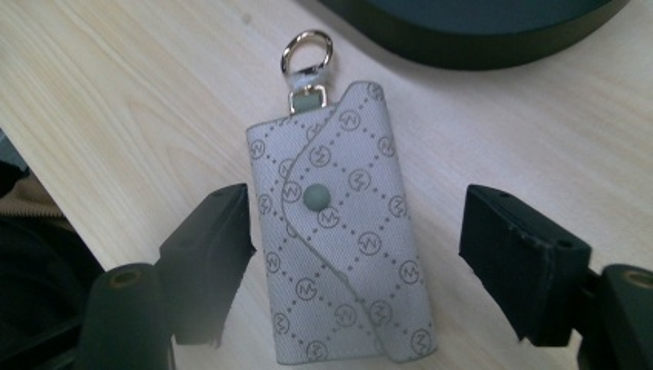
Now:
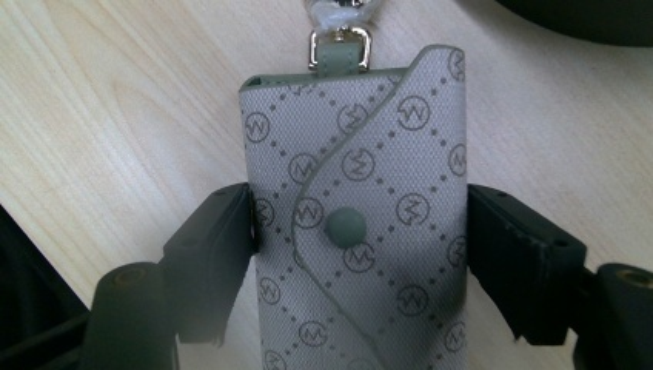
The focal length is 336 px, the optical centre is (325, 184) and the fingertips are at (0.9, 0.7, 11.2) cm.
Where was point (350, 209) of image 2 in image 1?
[318, 184]
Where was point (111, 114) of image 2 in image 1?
[164, 167]
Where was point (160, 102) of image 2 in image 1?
[197, 154]
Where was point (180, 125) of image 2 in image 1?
[210, 166]
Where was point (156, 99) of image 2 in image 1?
[194, 152]
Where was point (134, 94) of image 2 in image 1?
[180, 152]
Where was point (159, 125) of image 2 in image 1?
[195, 169]
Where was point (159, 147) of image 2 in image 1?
[195, 184]
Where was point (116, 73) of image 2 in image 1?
[169, 140]
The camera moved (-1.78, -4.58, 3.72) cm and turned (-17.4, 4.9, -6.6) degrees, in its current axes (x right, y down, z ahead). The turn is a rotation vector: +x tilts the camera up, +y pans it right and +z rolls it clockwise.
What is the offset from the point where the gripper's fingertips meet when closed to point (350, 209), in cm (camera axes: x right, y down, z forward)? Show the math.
Match in image 1: (318, 184)
Lens distortion: small
With the camera's turn undone = (318, 184) rotated by (17.4, -4.9, 6.6) degrees = (294, 76)
Disparity in y = 76 - 209 = -133 px
Pixels from centre = 76 - 184 = -108 px
Depth = (focal length × move down - pixels from centre × move ahead) / disparity = (336 × (-4.58) - (-108) × 3.72) / (-133) = (-1538.88 - (-401.76)) / (-133) = -1137.12 / (-133) = 8.5 cm
Right of the camera = (x - centre x) × depth / focal length = (350 - 325) × 8.5 / 336 = 0.6 cm
Down from the camera = (y - centre y) × depth / focal length = (209 - 184) × 8.5 / 336 = 0.6 cm
From the fingertips = (right, down, depth) - fingertips = (0.6, 0.6, 8.5) - (0.9, 0.7, 11.2) = (-0.3, -0.1, -2.7) cm
If I closed now, would that point be between the fingertips? maybe
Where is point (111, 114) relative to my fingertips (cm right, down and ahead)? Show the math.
Match in image 1: (164, 167)
Lens distortion: small
With the camera's turn undone = (164, 167) rotated by (17.4, -4.9, 6.6) degrees = (123, 33)
Disparity in y = 33 - 114 = -81 px
Pixels from centre = 33 - 184 = -151 px
Depth = (focal length × move down - pixels from centre × move ahead) / disparity = (336 × (-4.58) - (-151) × 3.72) / (-81) = (-1538.88 - (-561.72)) / (-81) = -977.16 / (-81) = 12.1 cm
Right of the camera = (x - centre x) × depth / focal length = (111 - 325) × 12.1 / 336 = -7.7 cm
Down from the camera = (y - centre y) × depth / focal length = (114 - 184) × 12.1 / 336 = -2.5 cm
From the fingertips = (right, down, depth) - fingertips = (-7.7, -2.5, 12.1) - (0.9, 0.7, 11.2) = (-8.6, -3.2, 0.9) cm
If I closed now, would that point be between the fingertips? no
